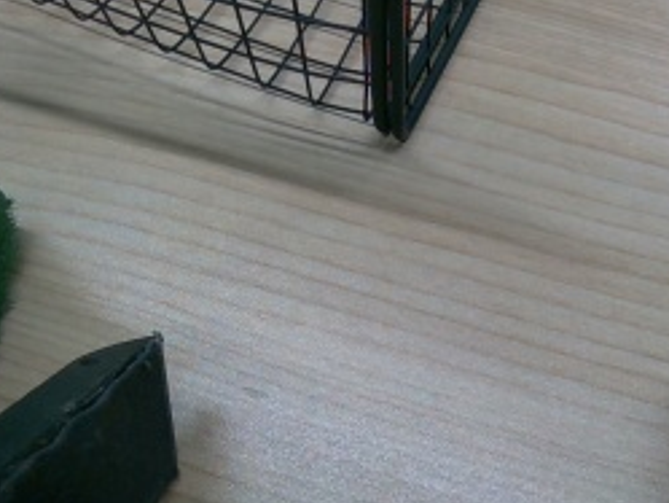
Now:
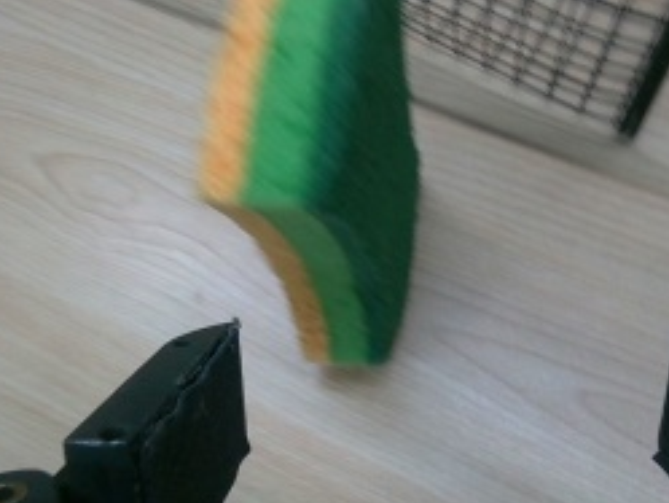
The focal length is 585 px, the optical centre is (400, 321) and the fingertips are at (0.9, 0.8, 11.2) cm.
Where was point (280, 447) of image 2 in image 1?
out of view
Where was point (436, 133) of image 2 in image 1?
[82, 155]
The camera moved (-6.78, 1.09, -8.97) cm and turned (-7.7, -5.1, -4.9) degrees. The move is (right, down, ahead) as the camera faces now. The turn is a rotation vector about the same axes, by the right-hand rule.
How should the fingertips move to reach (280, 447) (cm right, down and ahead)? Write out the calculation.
Same point in image 1: out of view, so can't triangulate
Depth ≈ 18.2 cm
Right of the camera = (x − centre x) × depth / focal length = (280 − 400) × 18.2 / 585 = -3.7 cm
Down from the camera = (y − centre y) × depth / focal length = (447 − 321) × 18.2 / 585 = 3.9 cm
From the fingertips = (right, down, depth) − fingertips = (-3.7, 3.9, 18.2) − (0.9, 0.8, 11.2) = (-4.6, 3.1, 7.0) cm
Between the fingers? no
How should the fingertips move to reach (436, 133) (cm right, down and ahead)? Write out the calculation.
Same point in image 1: (82, 155)
Lens distortion: small
Without the rotation = (82, 155) rotated by (7.7, 5.1, 4.9) degrees = (151, 50)
Shift in x = 151 − 436 = -285 px
Pixels from centre = 151 − 400 = -249 px
Depth = (focal length × move right − pixels from centre × move ahead) / shift = (585 × (-6.78) − (-249) × (-8.97)) / (-285) = (-3966.3 − 2233.53) / (-285) = -6199.83 / (-285) = 21.8 cm
Right of the camera = (x − centre x) × depth / focal length = (436 − 400) × 21.8 / 585 = 1.3 cm
Down from the camera = (y − centre y) × depth / focal length = (133 − 321) × 21.8 / 585 = -7.0 cm
From the fingertips = (right, down, depth) − fingertips = (1.3, -7.0, 21.8) − (0.9, 0.8, 11.2) = (0.4, -7.8, 10.6) cm
Between the fingers? no
